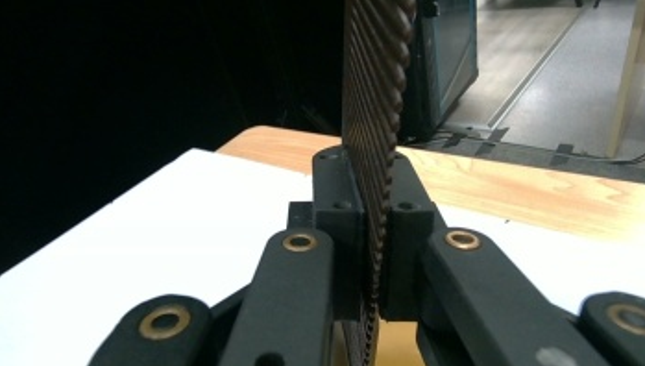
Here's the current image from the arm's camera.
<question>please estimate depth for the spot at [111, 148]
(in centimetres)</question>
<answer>Depth: 109.7 centimeters.</answer>
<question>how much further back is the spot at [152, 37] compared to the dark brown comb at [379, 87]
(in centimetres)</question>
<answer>104.8 centimeters, approximately.</answer>
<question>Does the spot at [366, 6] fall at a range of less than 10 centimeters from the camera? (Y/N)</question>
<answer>Y.</answer>
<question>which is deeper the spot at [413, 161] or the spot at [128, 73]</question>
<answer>That would be the spot at [128, 73].</answer>
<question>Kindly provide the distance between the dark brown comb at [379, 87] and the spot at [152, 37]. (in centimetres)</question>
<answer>Roughly 121.5 centimeters.</answer>
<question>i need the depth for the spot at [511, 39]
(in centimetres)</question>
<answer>That's 244.9 centimeters.</answer>
